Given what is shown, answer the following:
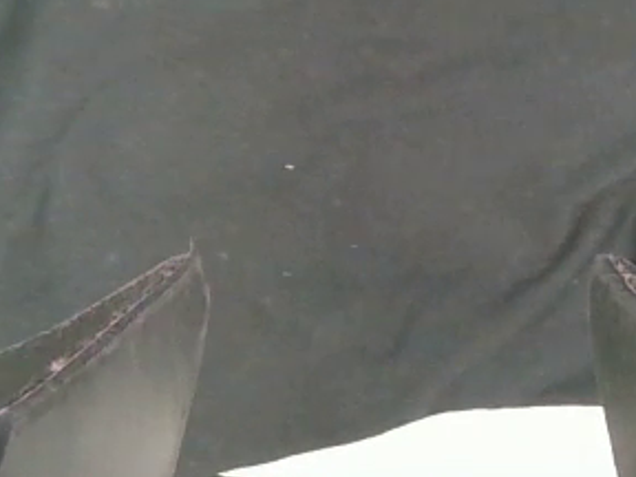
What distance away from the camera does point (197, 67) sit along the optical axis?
26.5 centimetres

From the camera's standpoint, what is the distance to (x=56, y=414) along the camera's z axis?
9.2cm

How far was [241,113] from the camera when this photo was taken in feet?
0.887

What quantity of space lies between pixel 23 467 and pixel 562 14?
0.655 feet

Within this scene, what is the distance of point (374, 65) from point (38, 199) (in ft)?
0.387

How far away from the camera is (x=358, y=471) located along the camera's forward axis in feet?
1.139

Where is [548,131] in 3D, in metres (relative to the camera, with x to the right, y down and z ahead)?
(0.069, -0.032, 0.255)

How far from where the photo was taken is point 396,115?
0.862ft

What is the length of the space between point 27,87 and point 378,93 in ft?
0.352

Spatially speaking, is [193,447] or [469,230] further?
[193,447]

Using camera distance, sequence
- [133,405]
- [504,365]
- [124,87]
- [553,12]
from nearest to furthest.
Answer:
[133,405] → [553,12] → [124,87] → [504,365]

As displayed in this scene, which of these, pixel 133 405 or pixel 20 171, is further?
pixel 20 171

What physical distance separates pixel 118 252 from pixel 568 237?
146 mm

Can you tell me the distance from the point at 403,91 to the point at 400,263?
5.7 cm

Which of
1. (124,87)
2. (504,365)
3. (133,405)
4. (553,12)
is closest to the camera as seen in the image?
(133,405)

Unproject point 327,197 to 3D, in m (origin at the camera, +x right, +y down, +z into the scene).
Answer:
(0.003, -0.013, 0.277)

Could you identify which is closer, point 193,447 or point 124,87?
point 124,87

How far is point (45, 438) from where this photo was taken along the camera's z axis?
3.53 inches

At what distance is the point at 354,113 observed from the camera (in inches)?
10.43

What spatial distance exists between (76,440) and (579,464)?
27.9 cm

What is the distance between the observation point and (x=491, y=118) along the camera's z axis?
25.7 centimetres

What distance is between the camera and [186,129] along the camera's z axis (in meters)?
0.274

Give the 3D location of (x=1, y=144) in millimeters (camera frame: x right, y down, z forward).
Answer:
(-99, -30, 282)
